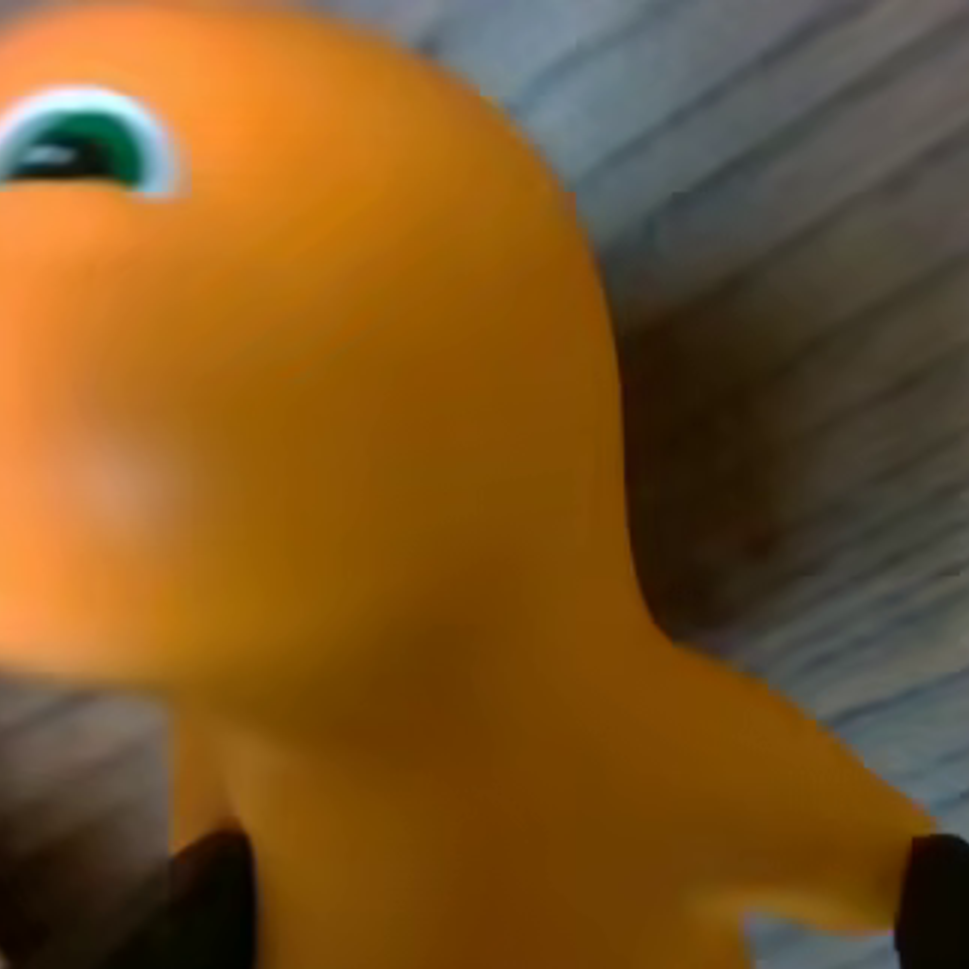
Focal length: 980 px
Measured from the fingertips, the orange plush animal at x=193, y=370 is 0.06 m away.
